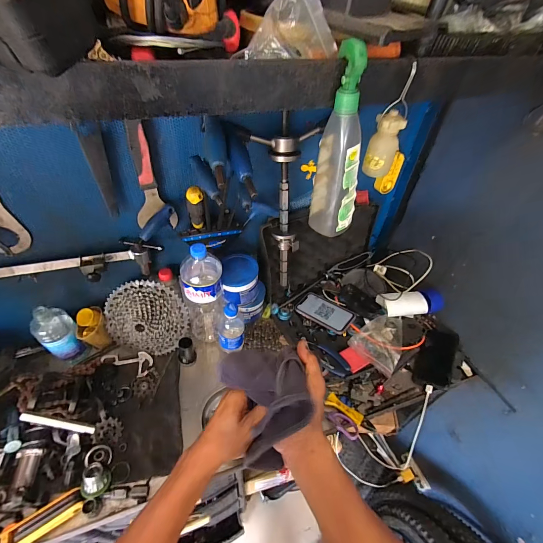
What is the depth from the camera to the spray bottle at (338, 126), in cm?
38.9
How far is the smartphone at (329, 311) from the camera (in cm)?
80.0
